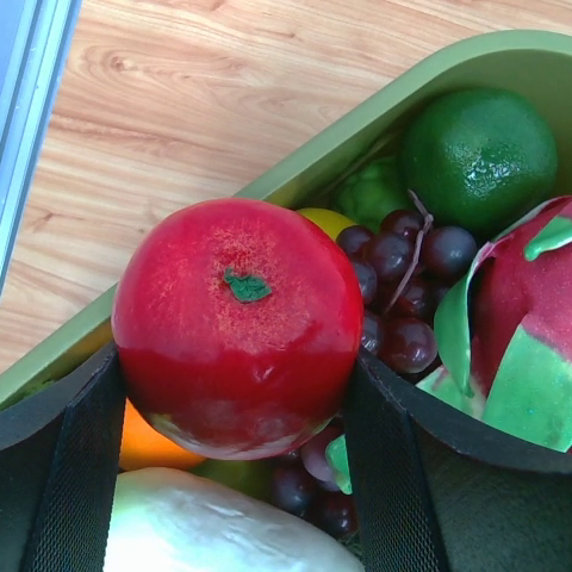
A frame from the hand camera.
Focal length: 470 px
To extend this photo's scene beyond the gripper, continuing away from the pink dragon fruit at x=528, y=366, should I add canvas on the left or right edge?
Answer: left
Suppose the pink dragon fruit at x=528, y=366 is dragged straight away from the red round fruit at x=237, y=316. Which way does it move in the camera's view, right or left?
Answer: right
